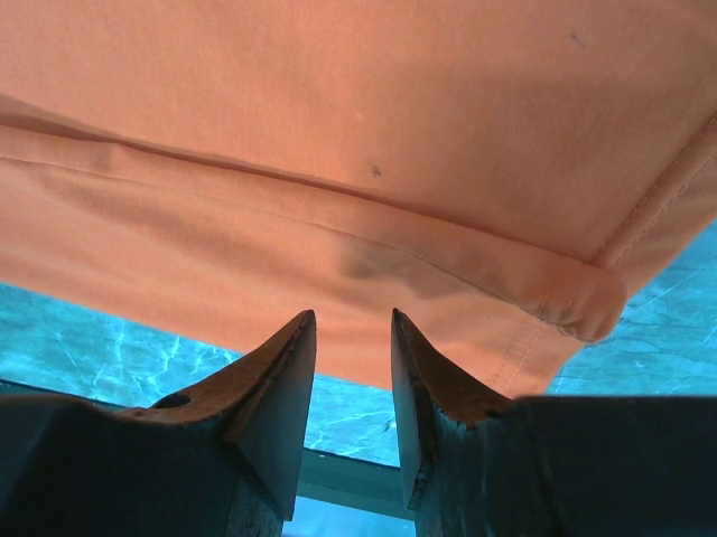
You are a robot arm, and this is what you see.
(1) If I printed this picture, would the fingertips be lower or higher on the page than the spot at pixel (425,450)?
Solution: higher
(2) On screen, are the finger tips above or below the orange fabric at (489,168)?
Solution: below
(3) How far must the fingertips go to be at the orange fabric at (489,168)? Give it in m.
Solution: 0.066 m
